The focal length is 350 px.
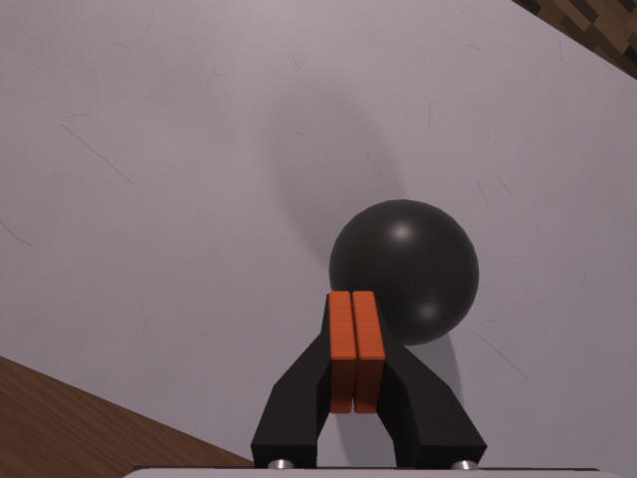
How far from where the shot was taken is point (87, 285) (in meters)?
0.17

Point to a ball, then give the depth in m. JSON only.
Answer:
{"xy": [408, 267], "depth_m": 0.130}

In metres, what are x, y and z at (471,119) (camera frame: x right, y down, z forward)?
(0.091, -0.071, 0.206)

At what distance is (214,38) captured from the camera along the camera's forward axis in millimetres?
187

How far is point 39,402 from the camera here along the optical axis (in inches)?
6.69

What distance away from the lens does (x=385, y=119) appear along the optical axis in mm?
199

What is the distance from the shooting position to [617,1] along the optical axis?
1.12 meters

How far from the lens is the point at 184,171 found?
0.599 feet

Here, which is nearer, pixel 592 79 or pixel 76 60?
pixel 76 60

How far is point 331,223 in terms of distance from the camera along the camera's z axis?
0.19 m

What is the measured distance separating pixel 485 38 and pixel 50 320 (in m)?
0.28

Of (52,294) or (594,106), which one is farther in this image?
(594,106)

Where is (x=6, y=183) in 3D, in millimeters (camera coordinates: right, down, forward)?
(-153, -27, 171)

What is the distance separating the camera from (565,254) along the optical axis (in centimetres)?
21.2

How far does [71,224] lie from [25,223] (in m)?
0.02

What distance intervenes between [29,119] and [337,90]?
15.8 cm

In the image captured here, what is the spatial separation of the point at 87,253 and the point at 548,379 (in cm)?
26.7
